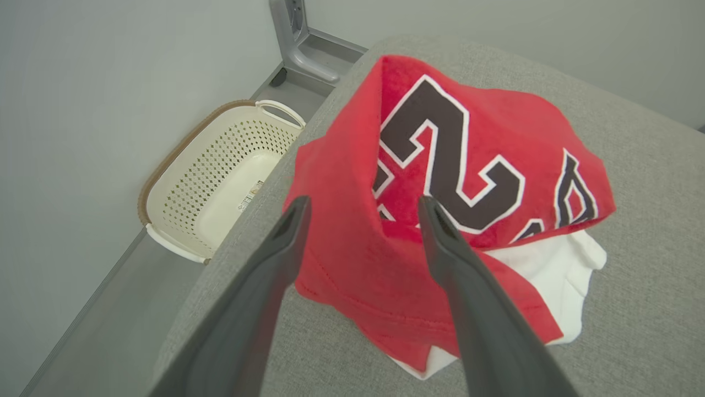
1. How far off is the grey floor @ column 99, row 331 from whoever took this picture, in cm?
Around 43.9 centimetres.
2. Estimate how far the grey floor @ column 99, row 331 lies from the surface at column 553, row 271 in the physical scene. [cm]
About 65.6 centimetres.
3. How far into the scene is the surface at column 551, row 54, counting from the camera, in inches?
That's 20.6 inches.
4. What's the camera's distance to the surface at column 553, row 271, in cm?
19.0 centimetres, roughly.
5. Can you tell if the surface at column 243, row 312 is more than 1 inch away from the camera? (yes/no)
yes
